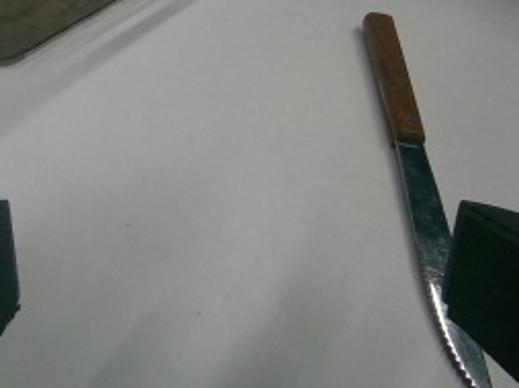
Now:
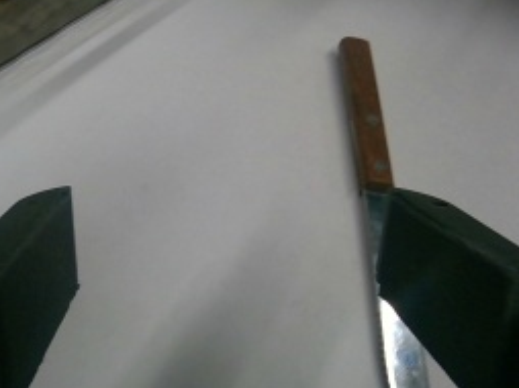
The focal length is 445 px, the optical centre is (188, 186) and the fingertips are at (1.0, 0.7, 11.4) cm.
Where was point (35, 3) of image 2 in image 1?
out of view
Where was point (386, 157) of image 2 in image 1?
[415, 112]
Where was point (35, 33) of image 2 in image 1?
[83, 10]
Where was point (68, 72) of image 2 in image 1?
[112, 45]
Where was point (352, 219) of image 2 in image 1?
[386, 167]
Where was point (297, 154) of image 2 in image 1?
[329, 113]
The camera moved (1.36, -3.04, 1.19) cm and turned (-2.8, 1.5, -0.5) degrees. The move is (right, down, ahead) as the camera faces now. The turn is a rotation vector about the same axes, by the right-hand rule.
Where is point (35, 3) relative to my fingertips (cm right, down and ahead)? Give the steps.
Match in image 1: out of view, so can't triangulate
Depth ≈ 19.7 cm
Right of the camera = (x − centre x) × depth / focal length = (35 − 188) × 19.7 / 445 = -6.8 cm
Down from the camera = (y − centre y) × depth / focal length = (3 − 186) × 19.7 / 445 = -8.1 cm
From the fingertips = (right, down, depth) − fingertips = (-6.8, -8.1, 19.7) − (1.0, 0.7, 11.4) = (-7.8, -8.8, 8.3) cm
Between the fingers? no
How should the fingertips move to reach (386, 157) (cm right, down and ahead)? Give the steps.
Match in image 1: (415, 112)
Lens distortion: small
With the camera's turn undone = (415, 112) rotated by (2.8, -1.5, 0.5) degrees = (403, 92)
Shift in y = 92 − 157 = -65 px
Pixels from centre = 92 − 186 = -94 px
Depth = (focal length × move down − pixels from centre × move ahead) / shift = (445 × (-3.04) − (-94) × 1.19) / (-65) = (-1352.8 − (-111.86)) / (-65) = -1240.94 / (-65) = 19.1 cm
Right of the camera = (x − centre x) × depth / focal length = (386 − 188) × 19.1 / 445 = 8.5 cm
Down from the camera = (y − centre y) × depth / focal length = (157 − 186) × 19.1 / 445 = -1.2 cm
From the fingertips = (right, down, depth) − fingertips = (8.5, -1.2, 19.1) − (1.0, 0.7, 11.4) = (7.5, -1.9, 7.7) cm
Between the fingers? no
